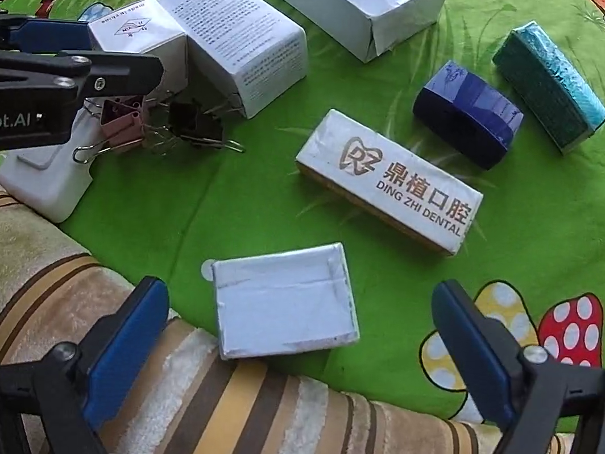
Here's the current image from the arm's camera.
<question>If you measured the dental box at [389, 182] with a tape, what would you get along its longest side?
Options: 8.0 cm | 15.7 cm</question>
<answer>8.0 cm</answer>
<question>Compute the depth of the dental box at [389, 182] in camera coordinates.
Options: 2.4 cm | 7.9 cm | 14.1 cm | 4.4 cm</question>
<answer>14.1 cm</answer>
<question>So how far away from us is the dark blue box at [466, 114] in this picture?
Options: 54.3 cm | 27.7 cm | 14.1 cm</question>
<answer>14.1 cm</answer>
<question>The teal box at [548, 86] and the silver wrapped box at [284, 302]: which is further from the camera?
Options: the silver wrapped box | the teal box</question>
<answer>the teal box</answer>
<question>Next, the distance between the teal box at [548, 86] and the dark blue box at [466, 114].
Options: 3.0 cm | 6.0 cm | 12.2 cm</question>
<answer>6.0 cm</answer>
